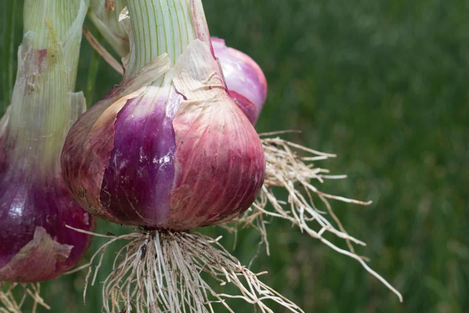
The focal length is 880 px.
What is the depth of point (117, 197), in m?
0.284
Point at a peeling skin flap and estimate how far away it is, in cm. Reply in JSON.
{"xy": [35, 258], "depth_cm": 31.6}
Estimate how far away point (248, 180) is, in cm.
28.8
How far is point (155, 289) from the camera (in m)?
0.321
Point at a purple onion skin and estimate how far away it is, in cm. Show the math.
Position in the image: (166, 154)
Endpoints: (61, 164), (261, 146)
Size in pixels = √((261 - 61)² + (164 - 146)²) = 201 px
True size ≈ 6.5 cm
Depth = focal length · true size / size in pixels = 880 · 6.5 / 201 = 28.5 cm
